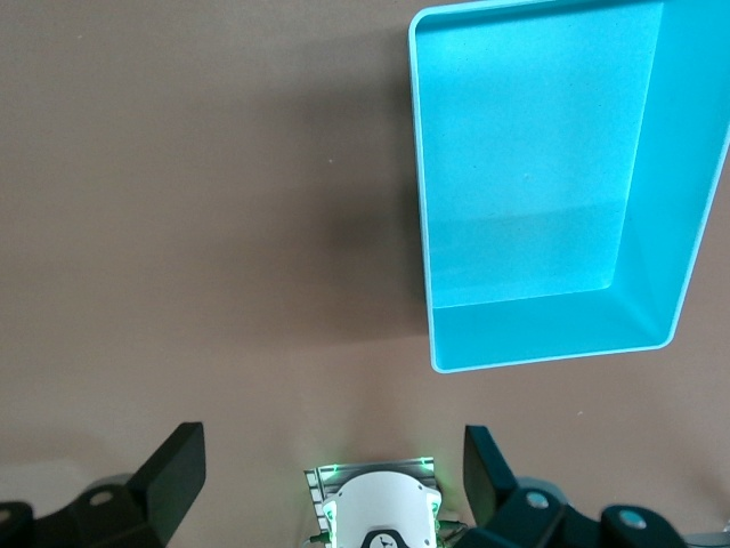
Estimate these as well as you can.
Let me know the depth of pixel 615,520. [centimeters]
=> Pixel 615,520 sits about 9.7 cm away.
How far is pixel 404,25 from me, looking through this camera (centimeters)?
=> About 37.9 cm from the camera.
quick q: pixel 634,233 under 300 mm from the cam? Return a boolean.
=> false
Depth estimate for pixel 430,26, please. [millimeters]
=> About 374 mm from the camera.
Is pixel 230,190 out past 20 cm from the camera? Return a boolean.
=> true
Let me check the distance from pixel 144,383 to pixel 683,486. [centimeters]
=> It's about 85.1 cm.
